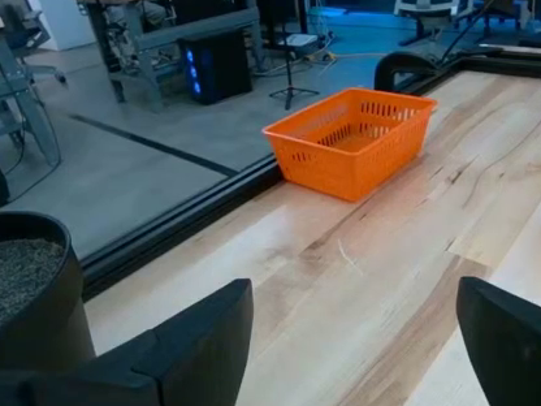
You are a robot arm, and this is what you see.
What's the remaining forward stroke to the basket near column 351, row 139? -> Estimated 402 mm.
